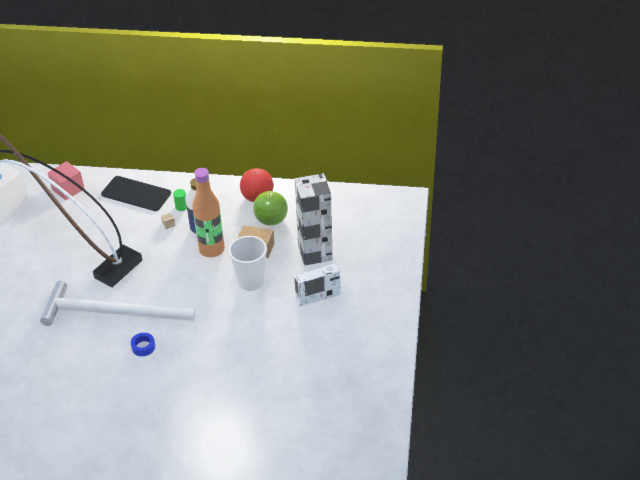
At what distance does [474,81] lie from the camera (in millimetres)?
4051

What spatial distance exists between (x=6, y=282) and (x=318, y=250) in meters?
0.704

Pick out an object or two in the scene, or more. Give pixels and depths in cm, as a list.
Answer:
- box [317,285]: 227.5 cm
- block [65,183]: 253.7 cm

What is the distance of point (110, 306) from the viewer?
2.283 meters

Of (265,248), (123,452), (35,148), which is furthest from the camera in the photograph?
(35,148)

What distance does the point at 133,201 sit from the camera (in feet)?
8.353

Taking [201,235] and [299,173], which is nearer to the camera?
[201,235]

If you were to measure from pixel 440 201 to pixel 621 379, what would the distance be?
88.9 centimetres

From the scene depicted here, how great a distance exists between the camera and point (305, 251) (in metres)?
2.358

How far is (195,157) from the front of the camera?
3009mm

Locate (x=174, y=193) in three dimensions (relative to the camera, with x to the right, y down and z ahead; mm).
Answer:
(-345, -110, 2506)

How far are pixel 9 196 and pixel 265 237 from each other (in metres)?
0.622

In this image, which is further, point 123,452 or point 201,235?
point 201,235

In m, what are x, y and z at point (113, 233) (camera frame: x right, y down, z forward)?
(-0.484, -0.015, 2.480)

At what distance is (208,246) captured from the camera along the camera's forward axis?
7.844 ft

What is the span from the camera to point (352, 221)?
98.00 inches

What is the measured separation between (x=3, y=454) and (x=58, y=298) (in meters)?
0.387

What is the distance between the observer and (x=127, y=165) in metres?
3.063
